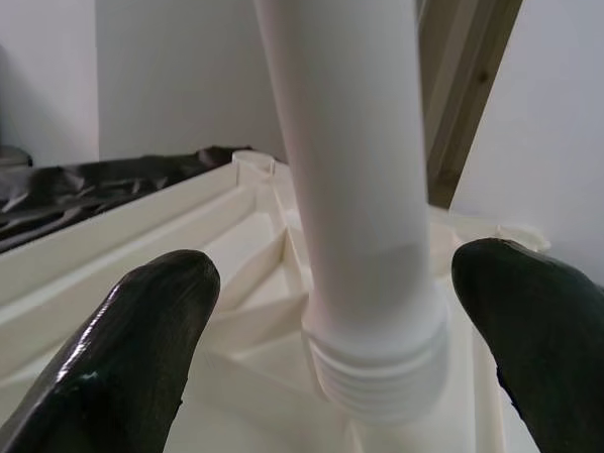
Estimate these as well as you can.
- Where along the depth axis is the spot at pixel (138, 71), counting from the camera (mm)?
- roughly 888 millimetres
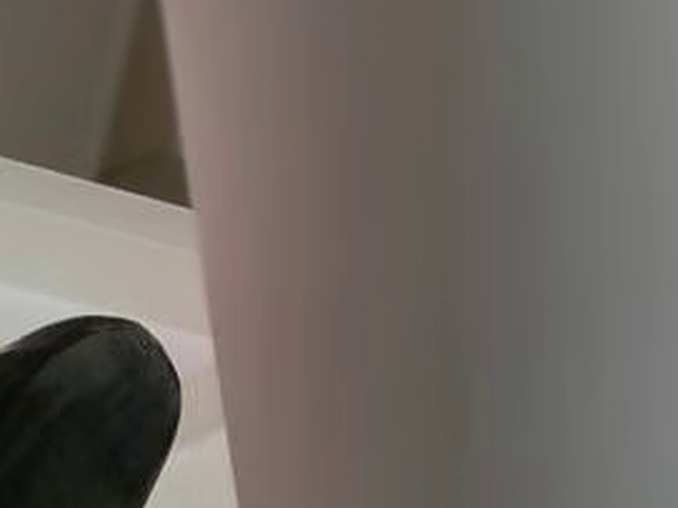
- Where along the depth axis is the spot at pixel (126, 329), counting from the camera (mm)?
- roughly 98 millimetres
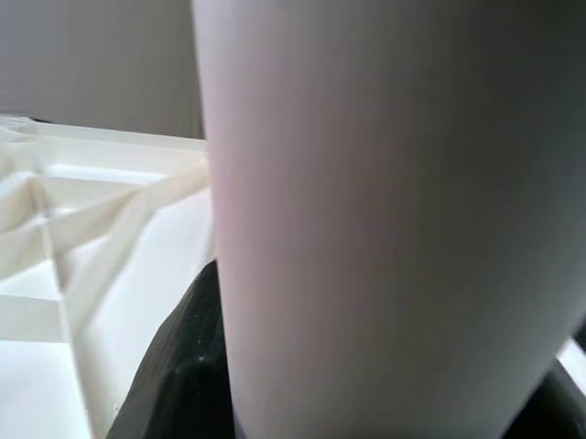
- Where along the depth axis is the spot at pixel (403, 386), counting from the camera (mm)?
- roughly 65 millimetres
